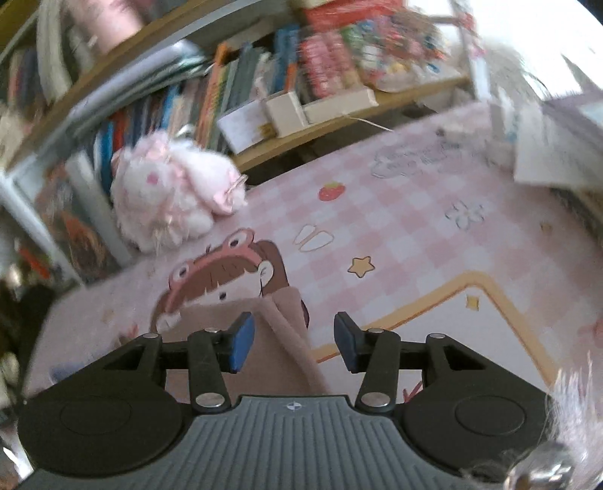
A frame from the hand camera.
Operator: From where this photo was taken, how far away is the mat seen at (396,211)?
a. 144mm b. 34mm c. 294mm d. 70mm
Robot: c
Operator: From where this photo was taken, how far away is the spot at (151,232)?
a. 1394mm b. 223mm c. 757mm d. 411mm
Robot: d
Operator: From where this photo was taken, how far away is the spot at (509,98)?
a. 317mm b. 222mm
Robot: b
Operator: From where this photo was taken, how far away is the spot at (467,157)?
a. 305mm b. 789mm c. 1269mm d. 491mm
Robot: a
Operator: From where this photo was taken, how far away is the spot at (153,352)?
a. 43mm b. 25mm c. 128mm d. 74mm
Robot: d
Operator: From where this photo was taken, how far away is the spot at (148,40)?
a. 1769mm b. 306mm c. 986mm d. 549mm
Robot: b
